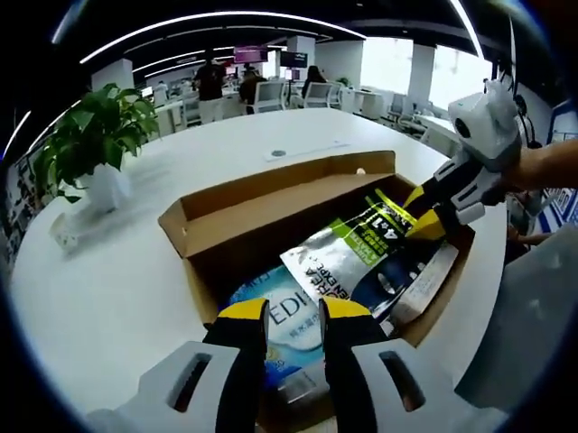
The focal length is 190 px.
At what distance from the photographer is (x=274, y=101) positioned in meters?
2.403

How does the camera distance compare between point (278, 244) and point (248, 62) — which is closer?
point (278, 244)

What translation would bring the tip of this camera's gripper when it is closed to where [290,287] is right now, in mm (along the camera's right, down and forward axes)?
(-2, 22, 57)

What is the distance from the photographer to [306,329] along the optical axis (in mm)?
152

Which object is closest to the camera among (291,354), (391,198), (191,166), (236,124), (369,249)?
(291,354)

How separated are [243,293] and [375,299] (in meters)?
0.127

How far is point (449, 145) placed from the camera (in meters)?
2.084

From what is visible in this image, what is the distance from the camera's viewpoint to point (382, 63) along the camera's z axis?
142.08 inches

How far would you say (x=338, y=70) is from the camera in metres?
4.753

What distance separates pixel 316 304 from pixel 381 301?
2.41 inches

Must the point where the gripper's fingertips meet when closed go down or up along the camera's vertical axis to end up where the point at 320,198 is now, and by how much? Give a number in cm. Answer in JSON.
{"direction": "up", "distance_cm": 6.9}

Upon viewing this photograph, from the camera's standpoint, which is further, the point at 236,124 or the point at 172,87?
the point at 172,87

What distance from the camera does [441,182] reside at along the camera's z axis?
17.6 centimetres

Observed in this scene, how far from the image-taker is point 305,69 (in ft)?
10.387

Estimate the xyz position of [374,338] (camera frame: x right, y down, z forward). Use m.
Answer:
(0.034, 0.053, 0.064)

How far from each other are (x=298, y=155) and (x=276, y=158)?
0.060 meters

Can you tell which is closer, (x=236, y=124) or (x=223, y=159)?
(x=223, y=159)

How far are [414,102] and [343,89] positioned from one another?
1635mm

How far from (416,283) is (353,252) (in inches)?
2.95

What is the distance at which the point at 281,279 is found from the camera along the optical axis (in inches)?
7.37

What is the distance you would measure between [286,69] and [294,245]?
4.120 meters

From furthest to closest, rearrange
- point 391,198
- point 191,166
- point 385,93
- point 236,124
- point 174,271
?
point 385,93 → point 236,124 → point 191,166 → point 391,198 → point 174,271

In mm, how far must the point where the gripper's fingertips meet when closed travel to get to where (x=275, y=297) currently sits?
61

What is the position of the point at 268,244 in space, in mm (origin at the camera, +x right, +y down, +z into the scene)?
(-26, 28, 184)

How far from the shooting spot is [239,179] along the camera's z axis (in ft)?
0.974

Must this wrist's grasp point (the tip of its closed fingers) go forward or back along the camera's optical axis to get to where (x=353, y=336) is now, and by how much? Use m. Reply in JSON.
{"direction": "back", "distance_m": 0.056}

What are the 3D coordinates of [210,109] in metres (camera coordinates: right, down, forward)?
(-1.194, -1.491, 2.221)
